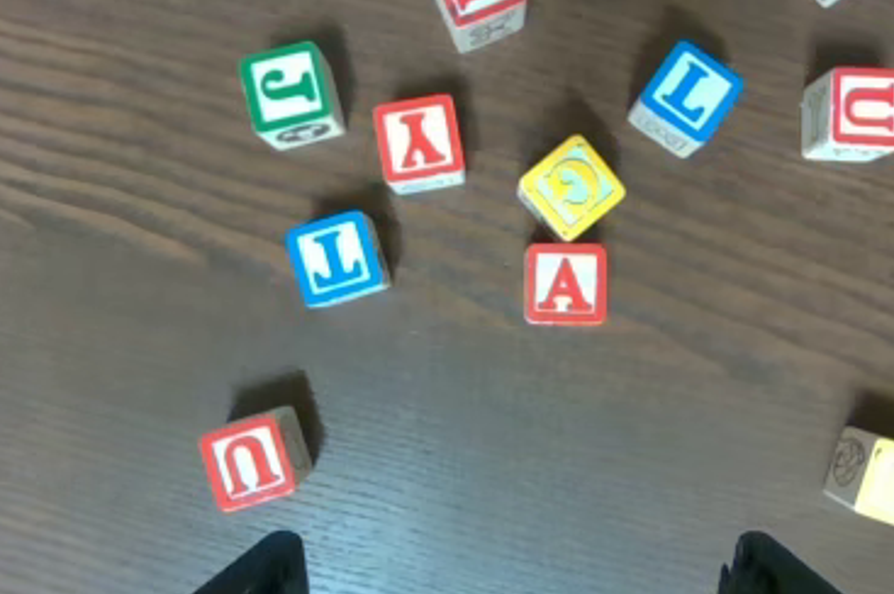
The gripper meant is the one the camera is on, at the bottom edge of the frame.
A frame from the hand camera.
The yellow block near (x=571, y=188): how far in front of the fingers, along the direction the hand points (centimetres)? No need to be exact.
about 22 centimeters
